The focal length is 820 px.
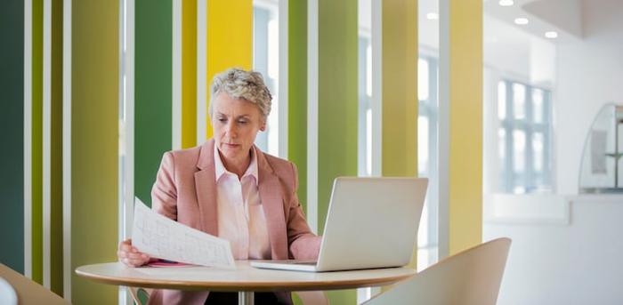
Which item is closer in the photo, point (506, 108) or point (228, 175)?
point (228, 175)

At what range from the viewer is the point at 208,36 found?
373 cm

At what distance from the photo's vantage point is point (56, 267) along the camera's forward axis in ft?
11.9

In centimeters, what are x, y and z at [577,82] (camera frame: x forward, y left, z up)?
(939, -303, 80)

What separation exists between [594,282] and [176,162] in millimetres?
4386

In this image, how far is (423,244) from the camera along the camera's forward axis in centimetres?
1267

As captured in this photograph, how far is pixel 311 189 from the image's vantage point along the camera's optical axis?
380 cm

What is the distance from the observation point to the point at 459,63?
4020mm

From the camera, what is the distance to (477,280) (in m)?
2.20

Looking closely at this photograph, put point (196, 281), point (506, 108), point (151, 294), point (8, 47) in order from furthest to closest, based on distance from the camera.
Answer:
1. point (506, 108)
2. point (8, 47)
3. point (151, 294)
4. point (196, 281)

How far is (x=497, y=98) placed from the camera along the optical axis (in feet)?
44.9

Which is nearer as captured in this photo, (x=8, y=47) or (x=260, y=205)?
(x=260, y=205)

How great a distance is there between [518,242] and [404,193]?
4626 millimetres

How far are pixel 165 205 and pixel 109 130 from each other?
3.72ft

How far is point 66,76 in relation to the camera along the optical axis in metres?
3.62

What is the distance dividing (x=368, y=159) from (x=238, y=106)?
7696mm

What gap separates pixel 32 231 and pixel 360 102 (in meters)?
7.41

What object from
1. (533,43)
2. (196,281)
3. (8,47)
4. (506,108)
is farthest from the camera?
(506,108)

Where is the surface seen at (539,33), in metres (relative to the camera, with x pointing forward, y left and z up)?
(9.10, -2.52, 1.32)

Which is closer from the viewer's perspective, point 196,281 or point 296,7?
point 196,281

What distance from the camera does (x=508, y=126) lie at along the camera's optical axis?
14.3 meters

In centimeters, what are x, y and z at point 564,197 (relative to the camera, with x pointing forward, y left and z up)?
(647, -199, -36)

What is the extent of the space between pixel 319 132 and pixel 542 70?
790 cm
